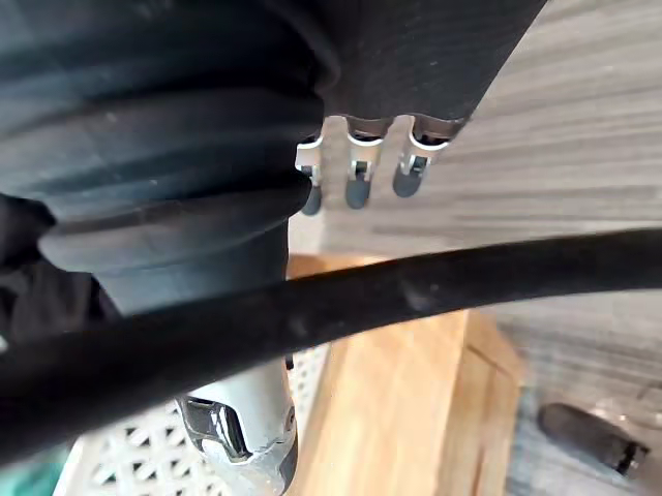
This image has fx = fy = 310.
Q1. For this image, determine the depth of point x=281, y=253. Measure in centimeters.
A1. 7.6cm

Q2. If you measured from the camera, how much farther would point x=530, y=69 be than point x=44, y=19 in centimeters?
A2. 56.4cm

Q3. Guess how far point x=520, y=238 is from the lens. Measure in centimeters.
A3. 53.3cm

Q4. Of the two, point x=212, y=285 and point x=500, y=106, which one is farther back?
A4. point x=500, y=106

